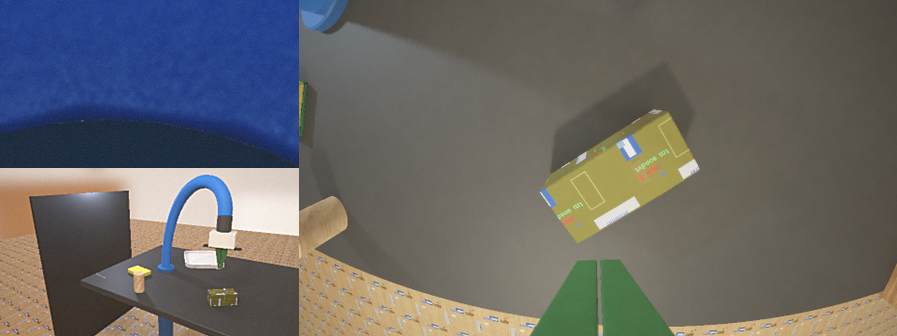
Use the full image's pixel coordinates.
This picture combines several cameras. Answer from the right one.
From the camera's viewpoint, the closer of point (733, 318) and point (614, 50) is point (614, 50).
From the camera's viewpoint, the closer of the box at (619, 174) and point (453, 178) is the box at (619, 174).
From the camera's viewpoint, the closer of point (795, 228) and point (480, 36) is point (480, 36).
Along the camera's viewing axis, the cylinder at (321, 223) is 0.196 meters out.
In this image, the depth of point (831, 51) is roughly 0.206 meters.
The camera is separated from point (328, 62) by 0.199 meters.
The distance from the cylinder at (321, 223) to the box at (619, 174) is 0.320 meters.
